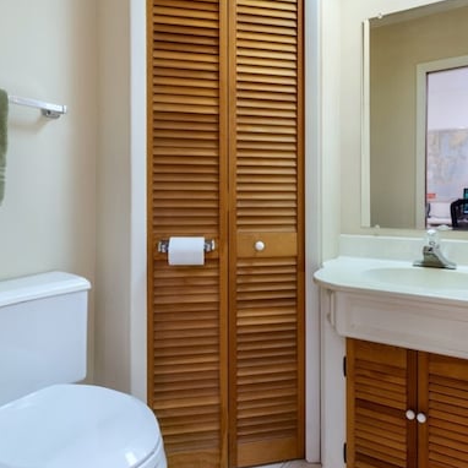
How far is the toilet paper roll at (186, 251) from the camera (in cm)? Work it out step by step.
Endpoints: (167, 251), (204, 251)
Physical size ~ 13.5 cm
Apparent size = 204 - 167 = 37 px
Focal length ~ 400 px
Depth = focal length * physical size / apparent size = 400 * 13.5 / 37 = 145.9 cm
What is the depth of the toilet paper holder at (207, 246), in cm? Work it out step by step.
Endpoints: (156, 246), (216, 245)
Physical size ~ 22.1 cm
Apparent size = sqrt((216 - 156)**2 + (246 - 245)**2) = 60 px
Depth = focal length * physical size / apparent size = 400 * 22.1 / 60 = 147.3 cm
